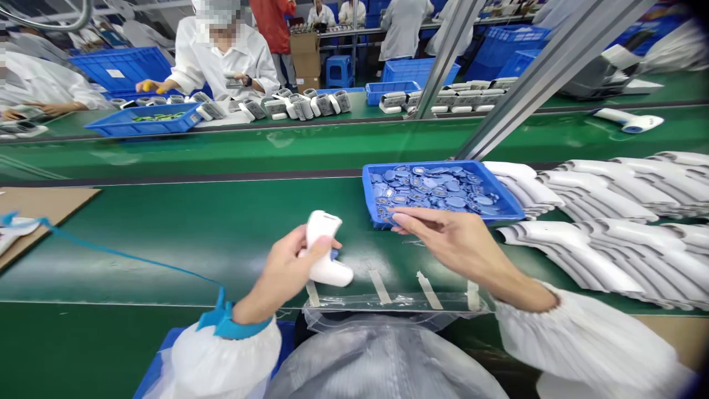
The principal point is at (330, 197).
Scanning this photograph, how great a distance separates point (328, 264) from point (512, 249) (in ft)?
1.144

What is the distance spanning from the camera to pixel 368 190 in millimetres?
337

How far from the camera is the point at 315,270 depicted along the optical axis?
0.825 ft

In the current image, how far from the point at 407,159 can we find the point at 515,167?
26.27 inches

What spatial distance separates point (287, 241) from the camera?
227mm

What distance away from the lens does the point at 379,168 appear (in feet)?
1.260

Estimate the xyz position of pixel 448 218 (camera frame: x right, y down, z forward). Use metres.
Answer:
(0.130, 0.031, 0.190)

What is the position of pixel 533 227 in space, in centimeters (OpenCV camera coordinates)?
(33.9, 6.8, 28.8)

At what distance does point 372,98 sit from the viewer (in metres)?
0.703

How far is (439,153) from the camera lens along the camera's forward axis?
0.961 metres

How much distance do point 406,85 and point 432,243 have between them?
92.2 cm

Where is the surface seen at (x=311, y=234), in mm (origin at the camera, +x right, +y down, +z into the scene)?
(-27, 68, 235)

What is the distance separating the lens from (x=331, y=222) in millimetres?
234

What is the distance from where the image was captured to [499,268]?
0.157m

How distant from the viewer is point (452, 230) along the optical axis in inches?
7.30
